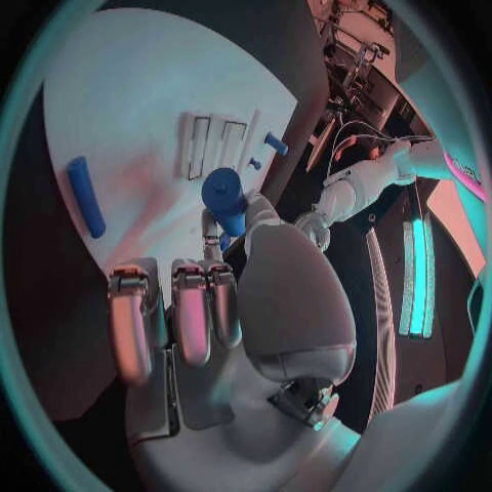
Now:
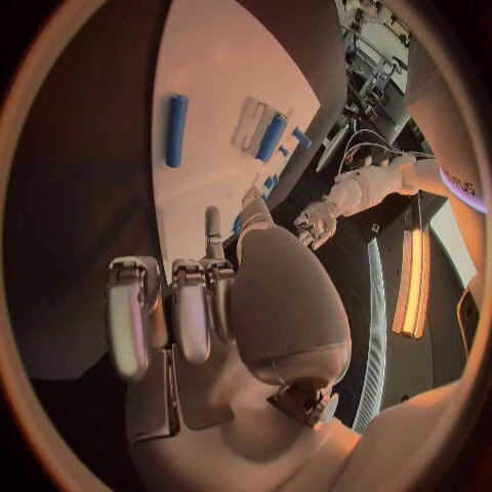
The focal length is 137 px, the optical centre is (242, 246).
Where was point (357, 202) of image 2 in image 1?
[351, 204]
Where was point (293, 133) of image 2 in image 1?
[265, 141]
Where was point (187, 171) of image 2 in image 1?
[125, 227]
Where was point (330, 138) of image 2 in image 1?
[317, 135]
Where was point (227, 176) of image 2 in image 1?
[183, 213]
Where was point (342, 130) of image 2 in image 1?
[329, 125]
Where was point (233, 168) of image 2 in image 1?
[189, 202]
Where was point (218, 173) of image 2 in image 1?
[170, 214]
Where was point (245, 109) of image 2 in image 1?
[183, 130]
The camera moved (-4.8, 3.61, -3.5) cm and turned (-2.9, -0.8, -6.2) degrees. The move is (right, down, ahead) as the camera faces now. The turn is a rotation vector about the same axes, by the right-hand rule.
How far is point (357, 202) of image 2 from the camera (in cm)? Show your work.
In image 1: (351, 204)
Lens distortion: too large to triangulate
Estimated depth ≈ 33.8 cm
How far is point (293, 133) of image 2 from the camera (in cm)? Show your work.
In image 1: (265, 141)
Lens distortion: too large to triangulate
Estimated depth ≈ 25.1 cm
